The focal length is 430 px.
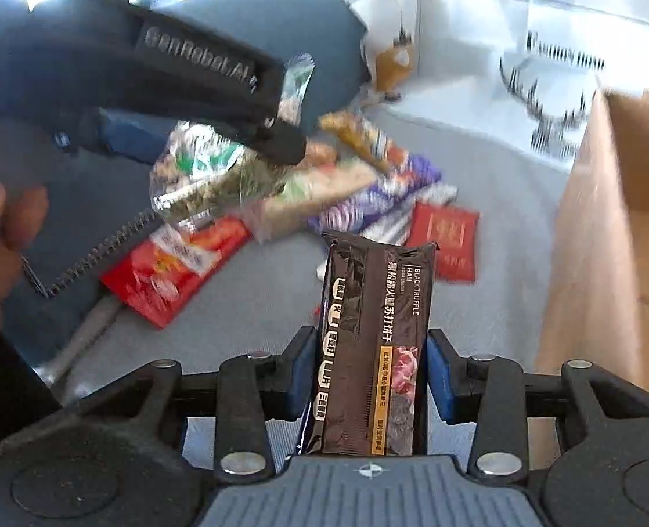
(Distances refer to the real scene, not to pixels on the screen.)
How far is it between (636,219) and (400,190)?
22.6cm

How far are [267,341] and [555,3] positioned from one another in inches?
23.18

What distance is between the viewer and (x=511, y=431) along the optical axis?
0.064m

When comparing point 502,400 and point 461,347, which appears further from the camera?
point 461,347

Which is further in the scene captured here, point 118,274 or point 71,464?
point 118,274

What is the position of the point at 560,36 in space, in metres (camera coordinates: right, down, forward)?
(0.331, -0.324, 0.490)

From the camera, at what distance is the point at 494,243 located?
1.119 feet

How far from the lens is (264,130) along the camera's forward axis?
6.10 inches

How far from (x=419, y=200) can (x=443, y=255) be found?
6.6 centimetres

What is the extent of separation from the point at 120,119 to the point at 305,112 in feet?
0.988

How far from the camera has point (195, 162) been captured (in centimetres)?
19.4

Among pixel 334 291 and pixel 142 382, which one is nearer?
pixel 142 382

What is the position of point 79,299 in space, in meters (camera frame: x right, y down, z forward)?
(-0.174, 0.028, 0.272)

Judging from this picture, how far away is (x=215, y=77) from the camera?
11.8 centimetres

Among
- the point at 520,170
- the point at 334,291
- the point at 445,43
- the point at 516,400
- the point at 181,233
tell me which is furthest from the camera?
the point at 445,43

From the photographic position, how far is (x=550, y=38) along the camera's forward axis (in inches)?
19.58

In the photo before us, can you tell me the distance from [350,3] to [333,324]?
51.7cm

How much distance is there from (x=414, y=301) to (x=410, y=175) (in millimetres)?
254

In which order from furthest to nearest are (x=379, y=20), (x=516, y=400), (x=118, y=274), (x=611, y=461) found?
(x=379, y=20), (x=118, y=274), (x=516, y=400), (x=611, y=461)

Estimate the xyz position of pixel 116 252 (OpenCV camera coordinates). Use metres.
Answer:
(-0.155, -0.006, 0.298)

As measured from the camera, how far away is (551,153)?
1.496 ft

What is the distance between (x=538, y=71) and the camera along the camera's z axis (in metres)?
0.525

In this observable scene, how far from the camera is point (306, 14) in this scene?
0.437m
